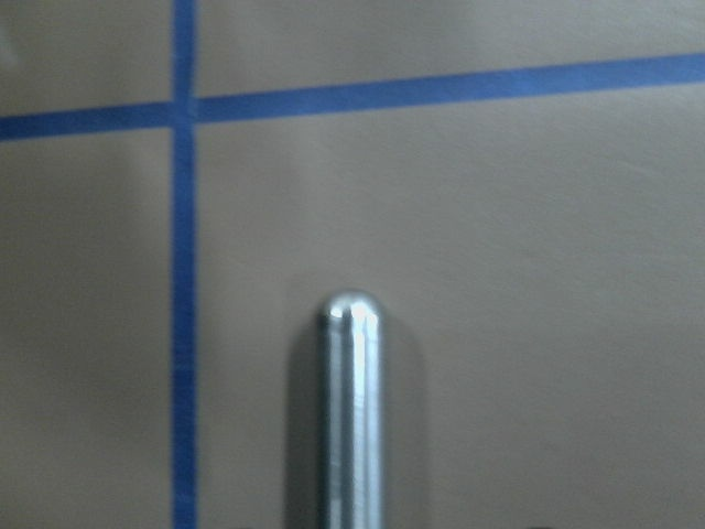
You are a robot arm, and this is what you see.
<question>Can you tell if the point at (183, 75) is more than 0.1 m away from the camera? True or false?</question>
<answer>True</answer>
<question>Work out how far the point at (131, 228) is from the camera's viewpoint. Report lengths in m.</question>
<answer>Around 0.193 m</answer>
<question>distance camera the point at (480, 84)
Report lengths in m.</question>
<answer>Around 0.180 m</answer>
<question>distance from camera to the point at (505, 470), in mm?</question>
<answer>Around 172 mm</answer>
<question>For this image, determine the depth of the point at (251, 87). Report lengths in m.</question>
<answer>Around 0.191 m</answer>
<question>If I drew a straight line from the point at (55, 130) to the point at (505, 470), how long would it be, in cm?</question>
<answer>Around 20.8 cm</answer>
